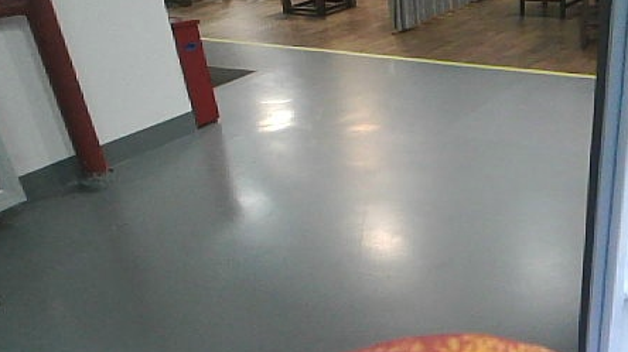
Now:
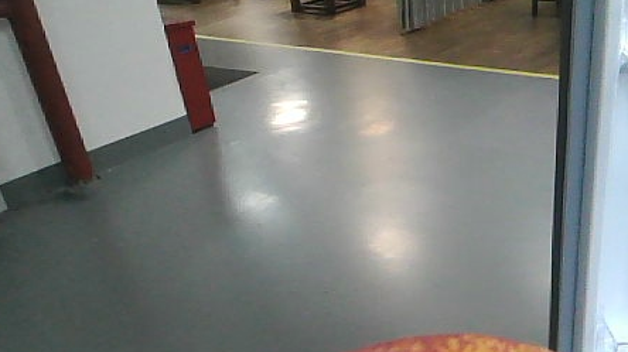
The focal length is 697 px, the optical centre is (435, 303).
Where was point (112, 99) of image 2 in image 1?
[122, 95]
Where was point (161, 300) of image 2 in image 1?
[185, 281]
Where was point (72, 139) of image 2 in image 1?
[86, 133]
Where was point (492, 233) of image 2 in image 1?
[496, 216]
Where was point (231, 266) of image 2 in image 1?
[249, 249]
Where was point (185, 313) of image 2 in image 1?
[210, 292]
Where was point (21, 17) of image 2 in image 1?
[39, 15]
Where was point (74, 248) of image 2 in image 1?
[93, 236]
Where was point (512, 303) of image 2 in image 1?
[520, 276]
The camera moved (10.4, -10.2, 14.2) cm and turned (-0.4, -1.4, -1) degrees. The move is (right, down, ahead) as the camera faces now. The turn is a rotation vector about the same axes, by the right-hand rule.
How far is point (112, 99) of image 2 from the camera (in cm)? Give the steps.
Match in image 1: (122, 95)
Lens distortion: small
Without the rotation = (122, 95) rotated by (0.4, 1.4, 1) degrees = (145, 87)
Disparity in x = 145 - 112 = 33 px
Pixels from centre = 145 - 435 = -290 px
Depth = (focal length * move right - pixels from centre * move ahead) / disparity = (697 * 10.4 - (-290) * 14.2) / 33 = (7248.8 - (-4118)) / 33 = 11366.8 / 33 = 344.4 cm
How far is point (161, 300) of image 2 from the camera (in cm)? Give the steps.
Match in image 1: (185, 281)
Lens distortion: small
Without the rotation = (185, 281) rotated by (0.4, 1.4, 1) degrees = (204, 272)
Disparity in x = 204 - 161 = 43 px
Pixels from centre = 204 - 435 = -231 px
Depth = (focal length * move right - pixels from centre * move ahead) / disparity = (697 * 10.4 - (-231) * 14.2) / 43 = (7248.8 - (-3280.2)) / 43 = 10529 / 43 = 244.9 cm
